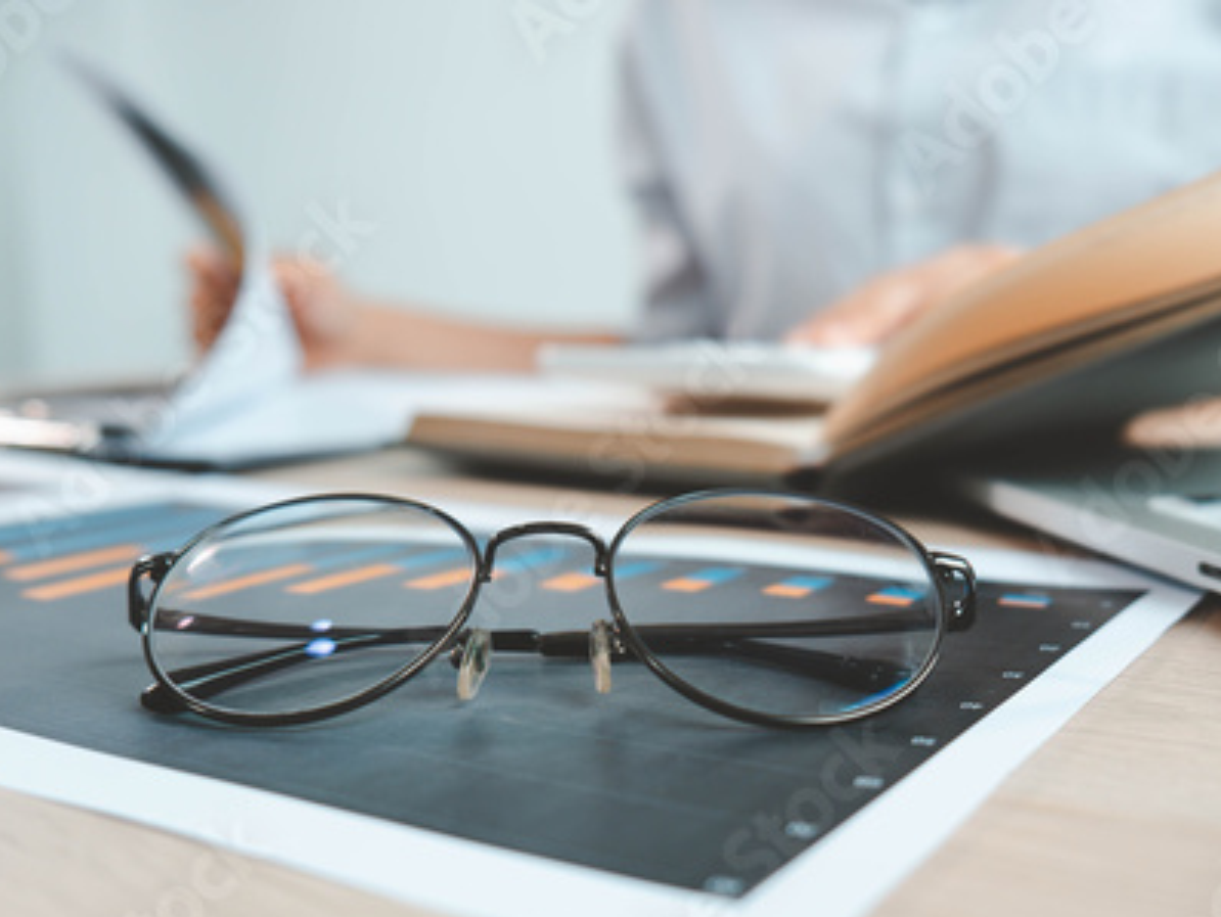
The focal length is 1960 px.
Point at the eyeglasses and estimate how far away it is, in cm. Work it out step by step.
Pixel: (658, 578)
Edge pixels: (130, 608), (970, 602)
Apparent size = sqrt((970 - 130)^2 + (608 - 602)^2) = 840 px
True size ≈ 13.7 cm
Depth = focal length * true size / apparent size = 1960 * 13.7 / 840 = 32.0 cm
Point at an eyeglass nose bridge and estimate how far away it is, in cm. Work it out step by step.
Pixel: (544, 532)
Edge pixels: (483, 550), (602, 541)
Apparent size = sqrt((602 - 483)^2 + (550 - 541)^2) = 119 px
True size ≈ 2.0 cm
Depth = focal length * true size / apparent size = 1960 * 2.0 / 119 = 32.9 cm
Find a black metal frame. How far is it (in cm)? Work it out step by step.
Pixel: (519, 636)
Edge pixels: (139, 630), (974, 599)
Apparent size = sqrt((974 - 139)^2 + (630 - 599)^2) = 836 px
True size ≈ 13.2 cm
Depth = focal length * true size / apparent size = 1960 * 13.2 / 836 = 30.9 cm
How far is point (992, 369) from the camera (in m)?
0.368
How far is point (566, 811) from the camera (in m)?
0.255
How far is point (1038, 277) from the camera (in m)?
0.355
